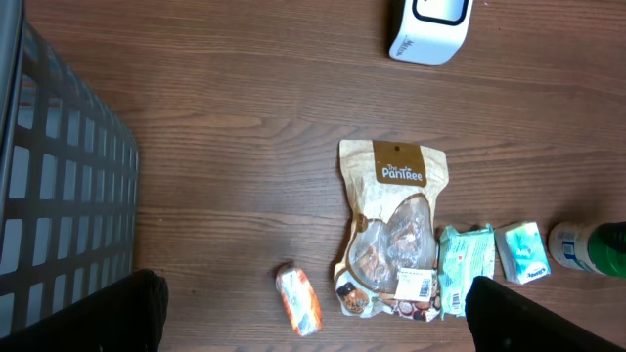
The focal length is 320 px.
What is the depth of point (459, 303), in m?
0.412
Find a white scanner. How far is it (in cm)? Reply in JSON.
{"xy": [431, 21], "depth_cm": 39.7}
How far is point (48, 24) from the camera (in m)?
0.392
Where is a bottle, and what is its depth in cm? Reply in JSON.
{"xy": [588, 245], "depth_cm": 39.4}
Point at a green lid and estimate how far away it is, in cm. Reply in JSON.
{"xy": [607, 240], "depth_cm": 37.7}
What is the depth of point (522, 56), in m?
0.488
